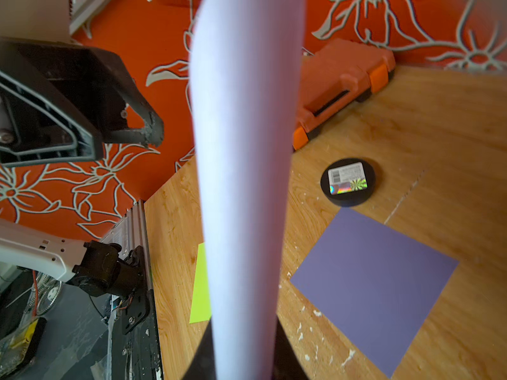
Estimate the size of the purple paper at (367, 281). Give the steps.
Real size ~ 14.5 cm
Edge pixels: (340, 330), (397, 231)
Size in the image = sqrt((397 - 340)**2 + (330 - 231)**2) = 114 px
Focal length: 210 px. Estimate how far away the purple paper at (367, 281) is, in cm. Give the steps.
Distance from the camera = focal length * real size / size in the image = 210 * 14.5 / 114 = 26.7 cm
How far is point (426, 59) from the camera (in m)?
0.43
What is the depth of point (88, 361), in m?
0.47
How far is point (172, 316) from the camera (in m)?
0.42
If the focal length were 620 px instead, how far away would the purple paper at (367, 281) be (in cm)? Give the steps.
Distance from the camera = focal length * real size / size in the image = 620 * 14.5 / 114 = 78.9 cm
